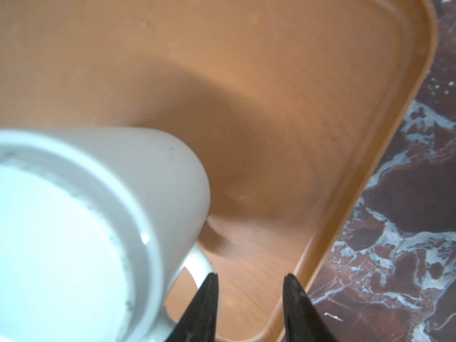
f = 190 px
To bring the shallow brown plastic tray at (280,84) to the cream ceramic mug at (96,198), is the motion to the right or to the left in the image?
Left

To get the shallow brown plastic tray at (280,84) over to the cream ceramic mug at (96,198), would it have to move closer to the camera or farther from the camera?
Closer

